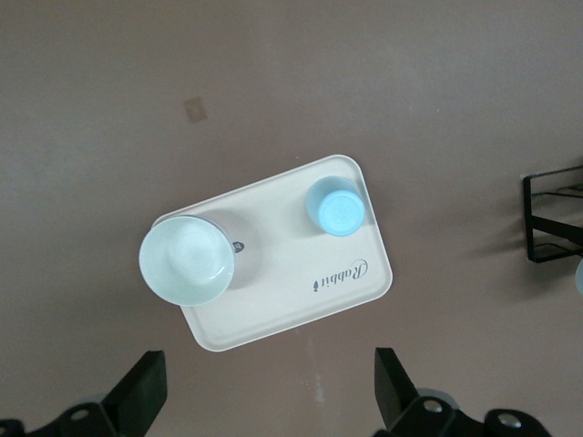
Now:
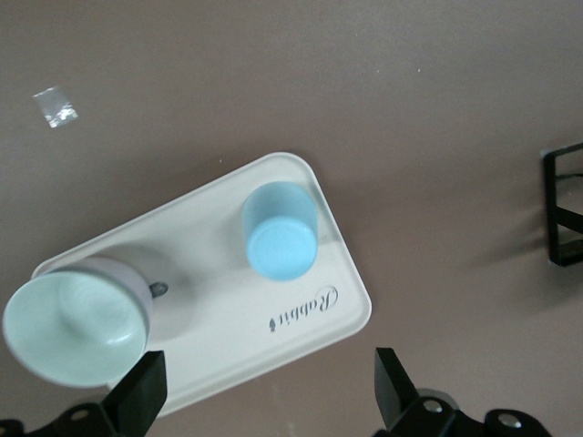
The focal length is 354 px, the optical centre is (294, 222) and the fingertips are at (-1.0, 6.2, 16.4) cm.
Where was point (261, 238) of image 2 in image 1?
[329, 203]
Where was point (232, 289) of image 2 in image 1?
[290, 254]
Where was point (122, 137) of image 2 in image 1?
[234, 134]
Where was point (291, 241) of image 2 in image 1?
[349, 207]
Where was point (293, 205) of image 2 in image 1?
[350, 187]
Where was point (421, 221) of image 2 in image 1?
[433, 217]
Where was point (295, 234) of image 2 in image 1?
[353, 203]
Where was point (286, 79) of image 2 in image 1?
[349, 107]
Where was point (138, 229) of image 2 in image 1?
[232, 199]
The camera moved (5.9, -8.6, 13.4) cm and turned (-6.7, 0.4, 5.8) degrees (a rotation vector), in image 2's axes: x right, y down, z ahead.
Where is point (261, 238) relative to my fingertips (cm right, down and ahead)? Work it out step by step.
Match in image 1: (329, 203)
Lens distortion: small
With the camera's turn undone = (329, 203) rotated by (6.7, -0.4, -5.8) degrees = (323, 158)
Shift in y = 158 - 238 = -80 px
Pixels from centre = 158 - 222 = -64 px
Depth = (focal length * move down - pixels from centre * move ahead) / shift = (354 * (-8.6) - (-64) * 13.4) / (-80) = (-3044.4 - (-857.6)) / (-80) = -2186.8 / (-80) = 27.3 cm
Right of the camera = (x - centre x) * depth / focal length = (261 - 294) * 27.3 / 354 = -2.5 cm
Down from the camera = (y - centre y) * depth / focal length = (238 - 222) * 27.3 / 354 = 1.2 cm
From the fingertips = (right, down, depth) - fingertips = (-2.5, 1.2, 27.3) - (-1.0, 6.2, 16.4) = (-1.5, -5.0, 10.9) cm
Between the fingers? no
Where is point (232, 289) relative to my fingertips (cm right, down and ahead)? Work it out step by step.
Match in image 1: (290, 254)
Lens distortion: small
With the camera's turn undone = (290, 254) rotated by (6.7, -0.4, -5.8) degrees = (289, 213)
Shift in y = 213 - 289 = -76 px
Pixels from centre = 213 - 222 = -9 px
Depth = (focal length * move down - pixels from centre * move ahead) / shift = (354 * (-8.6) - (-9) * 13.4) / (-76) = (-3044.4 - (-120.6)) / (-76) = -2923.8 / (-76) = 38.5 cm
Right of the camera = (x - centre x) * depth / focal length = (232 - 294) * 38.5 / 354 = -6.7 cm
Down from the camera = (y - centre y) * depth / focal length = (289 - 222) * 38.5 / 354 = 7.3 cm
From the fingertips = (right, down, depth) - fingertips = (-6.7, 7.3, 38.5) - (-1.0, 6.2, 16.4) = (-5.7, 1.1, 22.1) cm
Between the fingers? no
